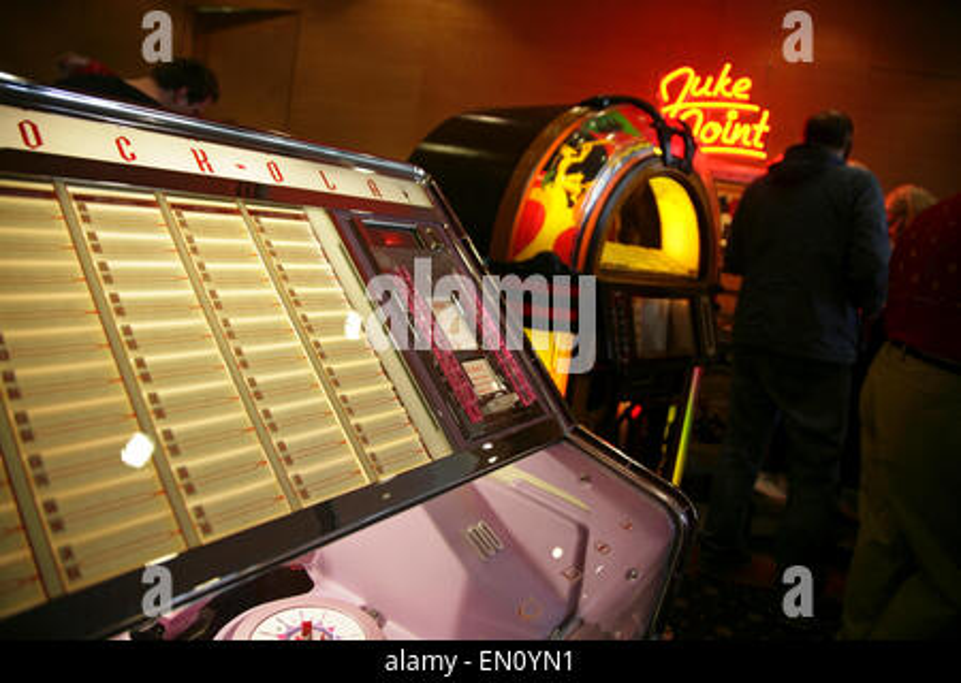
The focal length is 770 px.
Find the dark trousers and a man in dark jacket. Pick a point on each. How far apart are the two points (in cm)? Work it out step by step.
Dark trousers: at (804, 451), depth ~ 293.3 cm
Man in dark jacket: at (795, 338), depth ~ 289.8 cm
Difference in the image plane ~ 43.4 cm
Depth difference = 293.3 - 289.8 = 3.5 cm
Distance = sqrt(difference in the image plane**2 + depth difference**2) = sqrt(43.4**2 + 3.5**2) = 43.5 cm
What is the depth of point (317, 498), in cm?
120.0
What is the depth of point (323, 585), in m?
1.19
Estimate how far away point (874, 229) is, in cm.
275.6
